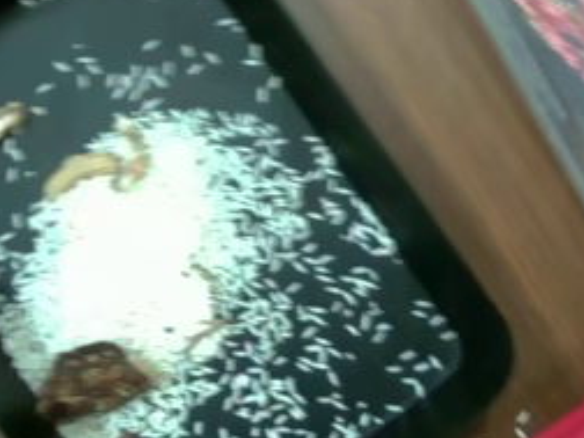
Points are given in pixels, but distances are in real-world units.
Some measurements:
straight-line distance the spot at <225, 249> to the spot at <504, 269> ... 13.0 cm.
lens-to-spot at <460, 272> distance ... 30.8 cm.
the spot at <582, 103> depth value ... 34.6 cm.
the spot at <545, 5> camera range ... 34.9 cm.
the spot at <225, 249> distance from viewpoint ... 33.6 cm.
depth of the spot at <325, 323> ... 33.6 cm.
